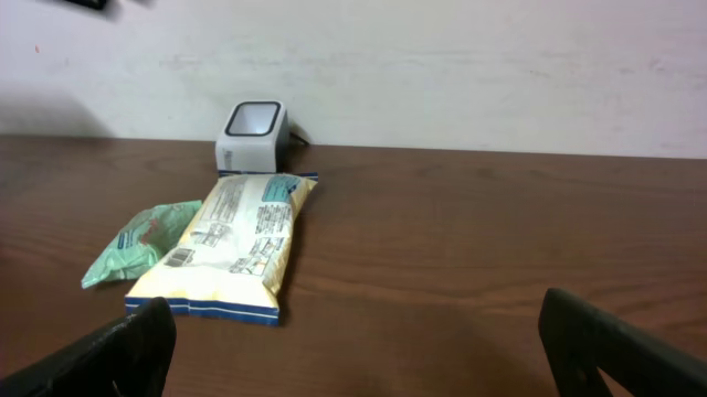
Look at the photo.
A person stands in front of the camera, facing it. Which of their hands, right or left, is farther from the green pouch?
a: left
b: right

a

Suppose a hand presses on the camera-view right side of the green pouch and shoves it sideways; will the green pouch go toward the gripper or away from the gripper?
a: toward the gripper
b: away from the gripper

b

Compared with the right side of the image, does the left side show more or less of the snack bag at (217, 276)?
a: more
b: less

a

